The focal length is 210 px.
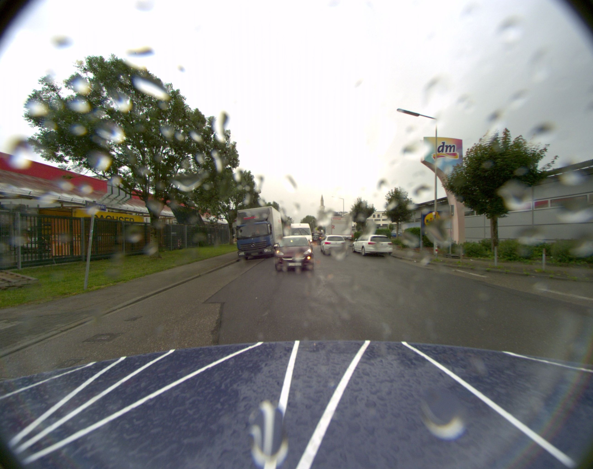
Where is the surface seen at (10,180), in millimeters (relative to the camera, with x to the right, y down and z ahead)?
(-24027, -4722, 17403)

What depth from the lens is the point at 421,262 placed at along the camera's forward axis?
36.2ft

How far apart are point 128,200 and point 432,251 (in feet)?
124

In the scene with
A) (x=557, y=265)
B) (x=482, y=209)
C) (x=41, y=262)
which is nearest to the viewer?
(x=557, y=265)

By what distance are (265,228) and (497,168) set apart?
13.4 metres

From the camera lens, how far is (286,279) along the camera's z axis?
7.90 metres

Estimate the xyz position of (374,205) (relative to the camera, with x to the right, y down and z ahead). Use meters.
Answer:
(12.58, -5.22, 34.28)

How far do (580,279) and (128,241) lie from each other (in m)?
22.7

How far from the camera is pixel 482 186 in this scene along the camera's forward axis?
11.0 meters

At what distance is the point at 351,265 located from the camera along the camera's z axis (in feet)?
33.8

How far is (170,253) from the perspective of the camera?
17.6 m

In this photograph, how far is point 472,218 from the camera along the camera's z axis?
64.8ft

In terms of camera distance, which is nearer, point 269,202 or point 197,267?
point 197,267

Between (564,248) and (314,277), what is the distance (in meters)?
10.1

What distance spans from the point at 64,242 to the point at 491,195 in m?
24.4

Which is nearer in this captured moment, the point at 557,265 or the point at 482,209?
the point at 557,265

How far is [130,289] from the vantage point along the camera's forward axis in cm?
710

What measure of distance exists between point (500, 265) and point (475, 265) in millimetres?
1102

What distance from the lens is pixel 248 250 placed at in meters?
13.5

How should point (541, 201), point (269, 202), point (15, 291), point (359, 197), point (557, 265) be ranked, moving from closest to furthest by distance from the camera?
point (15, 291), point (557, 265), point (541, 201), point (359, 197), point (269, 202)

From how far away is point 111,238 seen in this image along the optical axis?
13872mm

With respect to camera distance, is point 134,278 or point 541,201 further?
point 541,201

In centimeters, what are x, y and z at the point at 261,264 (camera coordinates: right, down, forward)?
(-207, 158, 1188)
